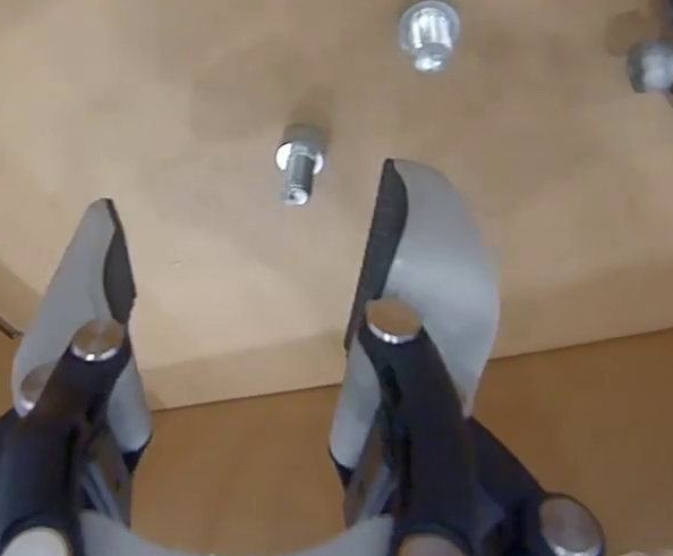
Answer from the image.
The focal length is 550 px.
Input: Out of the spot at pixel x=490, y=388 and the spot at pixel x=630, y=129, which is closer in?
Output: the spot at pixel x=630, y=129
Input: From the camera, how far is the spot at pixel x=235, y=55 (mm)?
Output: 123 mm
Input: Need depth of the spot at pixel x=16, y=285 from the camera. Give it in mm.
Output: 195 mm
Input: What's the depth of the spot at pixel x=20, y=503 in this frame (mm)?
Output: 65 mm
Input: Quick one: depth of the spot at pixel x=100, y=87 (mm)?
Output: 131 mm
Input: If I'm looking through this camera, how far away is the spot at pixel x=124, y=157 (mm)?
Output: 147 mm
